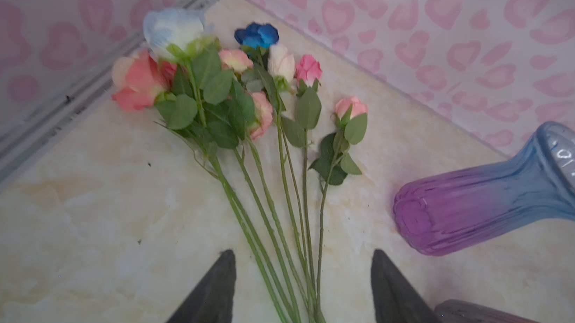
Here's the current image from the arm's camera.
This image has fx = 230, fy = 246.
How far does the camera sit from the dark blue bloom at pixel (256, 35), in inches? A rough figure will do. 16 inches.
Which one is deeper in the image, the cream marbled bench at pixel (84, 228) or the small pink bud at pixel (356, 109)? The small pink bud.
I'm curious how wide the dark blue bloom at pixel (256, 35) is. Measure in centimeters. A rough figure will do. 4 centimeters.
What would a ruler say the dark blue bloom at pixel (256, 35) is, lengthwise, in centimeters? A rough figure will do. 8 centimeters.
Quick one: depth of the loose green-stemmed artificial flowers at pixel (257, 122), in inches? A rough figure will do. 13 inches.
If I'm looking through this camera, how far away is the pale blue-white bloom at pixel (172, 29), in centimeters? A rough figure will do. 28 centimeters.
